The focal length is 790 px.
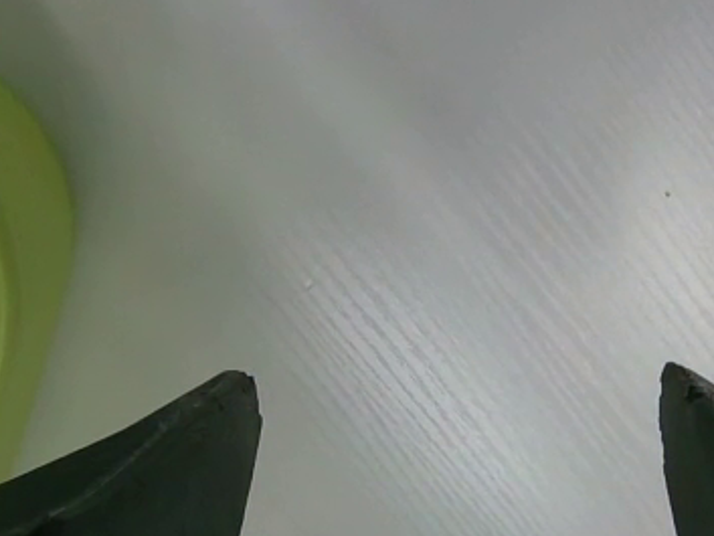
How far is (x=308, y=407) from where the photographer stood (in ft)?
0.879

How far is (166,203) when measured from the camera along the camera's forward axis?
0.254 metres

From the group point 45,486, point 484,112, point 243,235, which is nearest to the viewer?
point 45,486

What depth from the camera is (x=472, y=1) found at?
0.717 ft

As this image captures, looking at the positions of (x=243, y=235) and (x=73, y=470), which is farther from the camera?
(x=243, y=235)

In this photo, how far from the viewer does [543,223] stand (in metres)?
0.234

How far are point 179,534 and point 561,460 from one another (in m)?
0.175

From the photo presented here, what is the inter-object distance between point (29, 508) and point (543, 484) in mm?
205

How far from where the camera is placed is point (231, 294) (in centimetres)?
26.0

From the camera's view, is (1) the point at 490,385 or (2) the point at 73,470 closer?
(2) the point at 73,470

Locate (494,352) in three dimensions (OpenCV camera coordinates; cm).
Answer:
(4.4, 2.7, 25.0)

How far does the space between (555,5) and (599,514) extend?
0.166 meters

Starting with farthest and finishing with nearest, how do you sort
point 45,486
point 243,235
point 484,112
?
point 243,235 → point 484,112 → point 45,486

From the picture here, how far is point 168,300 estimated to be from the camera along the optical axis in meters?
0.265

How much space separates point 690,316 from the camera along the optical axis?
0.233 metres

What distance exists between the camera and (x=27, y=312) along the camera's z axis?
7.97 inches

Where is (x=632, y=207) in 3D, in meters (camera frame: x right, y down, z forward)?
(0.082, -0.018, 0.227)

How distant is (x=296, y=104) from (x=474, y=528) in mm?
155

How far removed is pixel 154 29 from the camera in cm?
23.8

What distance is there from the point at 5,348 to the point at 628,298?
170mm

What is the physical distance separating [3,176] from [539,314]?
0.151 m

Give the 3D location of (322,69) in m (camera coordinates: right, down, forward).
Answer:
(-0.009, -0.057, 0.232)
